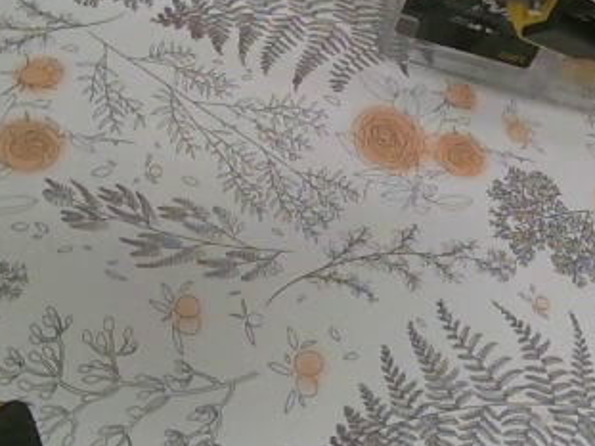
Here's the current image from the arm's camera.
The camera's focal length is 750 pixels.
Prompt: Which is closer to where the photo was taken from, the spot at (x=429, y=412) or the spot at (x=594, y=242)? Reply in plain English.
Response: Closer: the spot at (x=429, y=412)

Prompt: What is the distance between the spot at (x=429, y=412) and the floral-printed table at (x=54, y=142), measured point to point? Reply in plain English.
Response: 20.9 centimetres

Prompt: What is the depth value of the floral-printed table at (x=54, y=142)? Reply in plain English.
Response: Estimated at 35.3 centimetres.

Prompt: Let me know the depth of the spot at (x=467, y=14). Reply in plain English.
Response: The camera is 40.6 centimetres from the spot at (x=467, y=14).

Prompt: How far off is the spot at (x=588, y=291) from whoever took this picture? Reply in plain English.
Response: The spot at (x=588, y=291) sits about 38.0 centimetres away.

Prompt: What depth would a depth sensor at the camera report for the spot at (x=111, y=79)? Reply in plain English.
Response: Its depth is about 37.3 centimetres.

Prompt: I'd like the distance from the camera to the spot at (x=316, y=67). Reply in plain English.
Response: Approximately 40.4 centimetres.

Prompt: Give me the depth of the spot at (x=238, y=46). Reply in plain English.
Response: I'd estimate 39.8 centimetres.

